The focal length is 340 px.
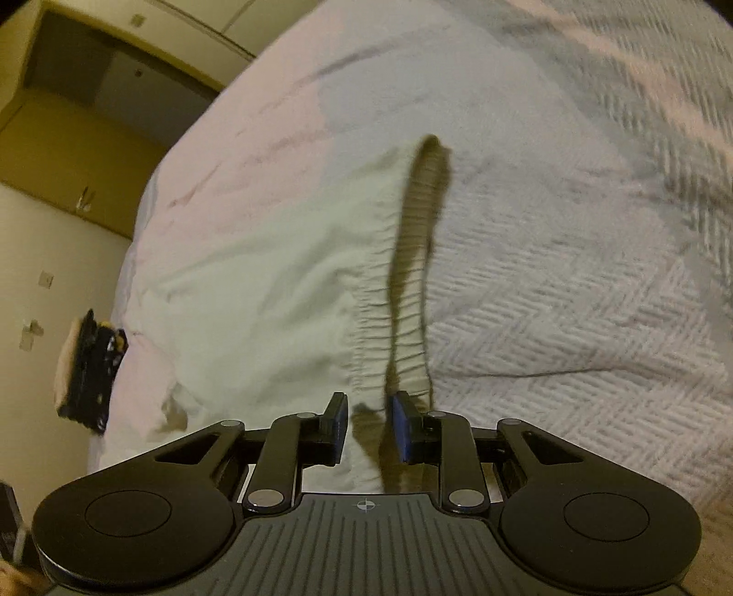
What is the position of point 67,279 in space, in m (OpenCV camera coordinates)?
(-1.678, -0.178, 1.422)

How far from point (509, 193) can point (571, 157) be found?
0.135 feet

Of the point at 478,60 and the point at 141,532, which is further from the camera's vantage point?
the point at 478,60

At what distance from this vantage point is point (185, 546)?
0.04 metres

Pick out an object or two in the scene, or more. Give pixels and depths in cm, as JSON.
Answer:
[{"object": "gathered waistband", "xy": [408, 275], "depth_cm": 18.5}]

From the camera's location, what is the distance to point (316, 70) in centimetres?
42.8

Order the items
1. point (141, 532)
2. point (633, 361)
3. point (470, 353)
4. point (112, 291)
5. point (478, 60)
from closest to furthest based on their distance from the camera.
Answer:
1. point (141, 532)
2. point (633, 361)
3. point (470, 353)
4. point (478, 60)
5. point (112, 291)

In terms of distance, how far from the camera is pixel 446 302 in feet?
0.55

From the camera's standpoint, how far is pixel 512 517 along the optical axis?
0.158 ft

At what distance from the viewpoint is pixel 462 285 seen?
0.540 ft

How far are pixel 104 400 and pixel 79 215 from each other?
1490 mm

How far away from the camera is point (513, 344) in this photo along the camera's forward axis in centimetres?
13.7

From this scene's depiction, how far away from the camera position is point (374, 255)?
19.2cm

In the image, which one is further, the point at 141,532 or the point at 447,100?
the point at 447,100

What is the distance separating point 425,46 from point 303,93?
228mm

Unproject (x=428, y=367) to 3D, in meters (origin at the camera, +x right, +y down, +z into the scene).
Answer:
(0.033, 0.027, 0.163)

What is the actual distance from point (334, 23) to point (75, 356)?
3.288ft

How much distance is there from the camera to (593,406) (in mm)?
106
